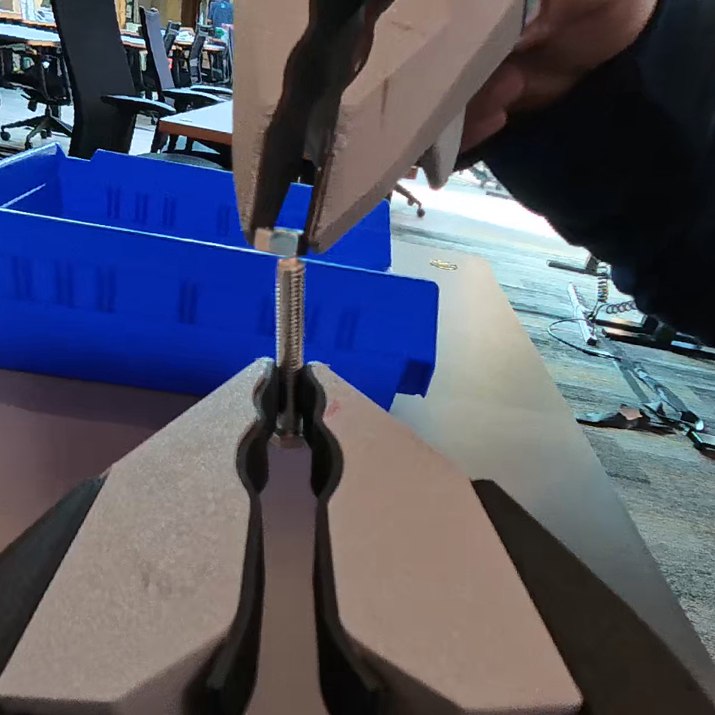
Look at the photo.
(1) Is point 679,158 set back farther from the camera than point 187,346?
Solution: No.
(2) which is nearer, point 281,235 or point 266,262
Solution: It looks like point 281,235 is nearer.
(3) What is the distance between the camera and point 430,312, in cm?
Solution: The camera is 35.2cm from point 430,312.
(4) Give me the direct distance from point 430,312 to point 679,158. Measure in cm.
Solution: Around 13.4cm.
